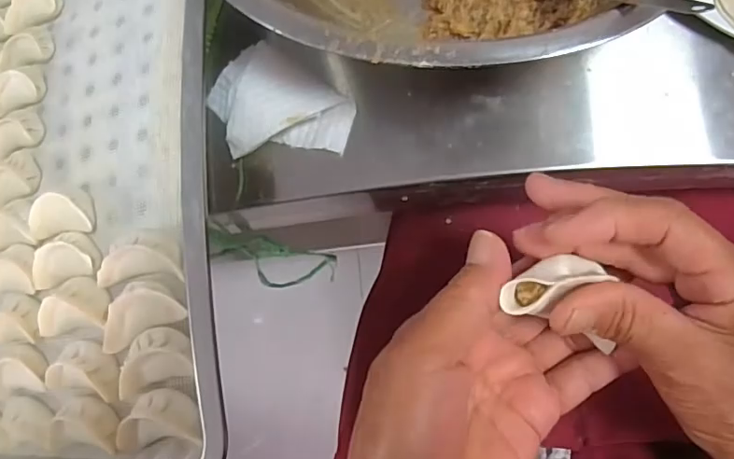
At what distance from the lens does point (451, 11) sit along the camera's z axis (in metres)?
0.322

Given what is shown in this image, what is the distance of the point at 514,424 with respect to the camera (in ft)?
0.733

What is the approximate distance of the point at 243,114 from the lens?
0.317 metres

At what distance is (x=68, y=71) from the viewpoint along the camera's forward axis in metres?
0.367

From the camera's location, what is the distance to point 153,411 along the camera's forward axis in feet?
0.933

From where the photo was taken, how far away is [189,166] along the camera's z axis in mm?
277

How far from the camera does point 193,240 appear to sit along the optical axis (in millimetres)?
270

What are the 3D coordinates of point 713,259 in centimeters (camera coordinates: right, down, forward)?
(12.2, 0.6, 17.7)

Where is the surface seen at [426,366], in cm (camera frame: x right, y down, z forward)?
(2.1, 4.8, 19.7)

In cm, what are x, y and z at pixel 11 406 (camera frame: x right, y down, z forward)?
(-23.9, 10.4, 31.4)

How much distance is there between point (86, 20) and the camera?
373 mm

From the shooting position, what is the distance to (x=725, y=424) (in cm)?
18.2
